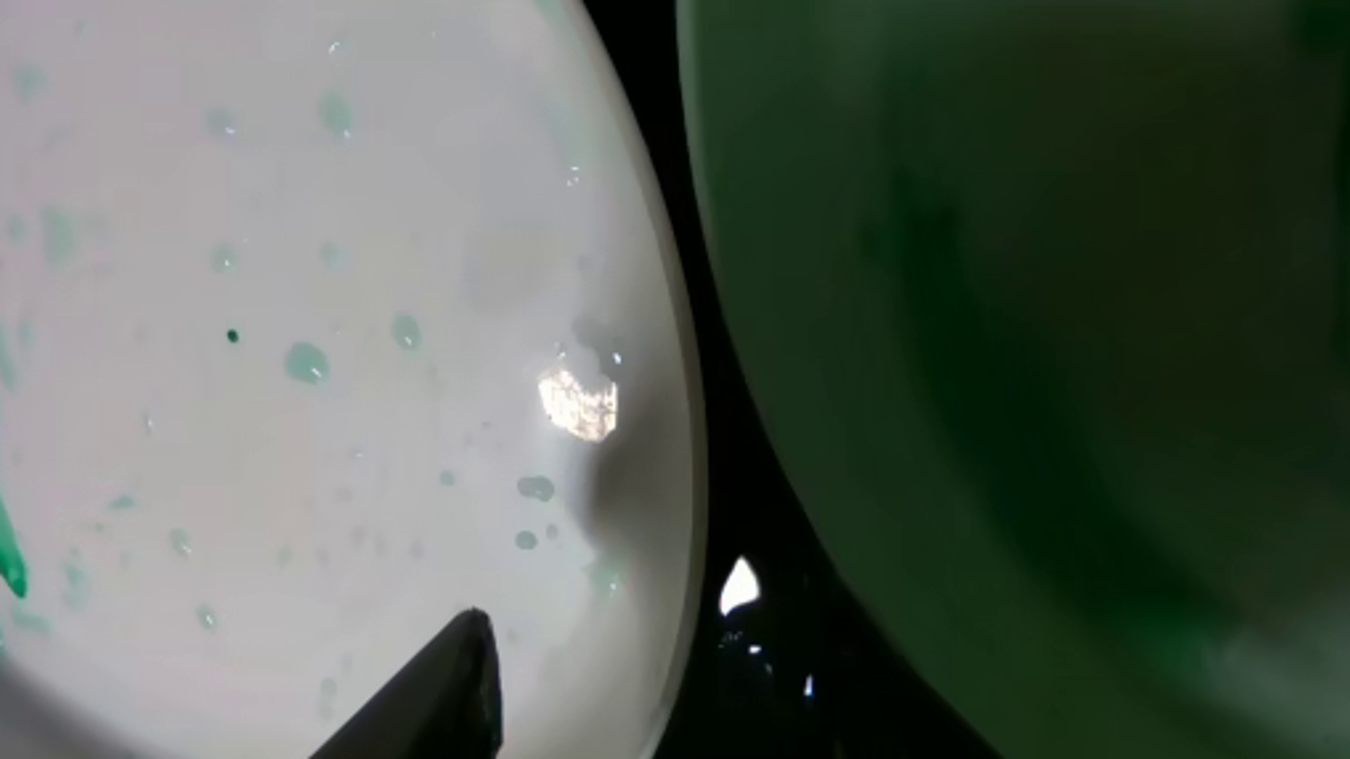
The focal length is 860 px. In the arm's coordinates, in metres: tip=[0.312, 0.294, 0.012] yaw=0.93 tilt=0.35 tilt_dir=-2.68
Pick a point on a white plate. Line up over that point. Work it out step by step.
White plate: pixel (311, 277)
Where the gripper would land: (656, 650)
Offset right in the image ≈ -0.045 m
Offset up in the image ≈ 0.041 m
Image right, in the arm's axes = (cos(yaw), sin(yaw)) = (cos(0.93), sin(0.93)) = (0.598, 0.802)
Image up, in the arm's axes = (-sin(yaw), cos(yaw)) = (-0.802, 0.598)
Move = offset right × image right + offset up × image up = -0.045 × (0.598, 0.802) + 0.041 × (-0.802, 0.598) = (-0.060, -0.012) m
Goal = tip + move = (0.312, 0.294) + (-0.060, -0.012) = (0.252, 0.282) m
Length of the move = √((-0.060)² + (-0.012)²) = 0.061 m
Lined up already (within 0.02 m)? 0.061 ≥ 0.02, so no
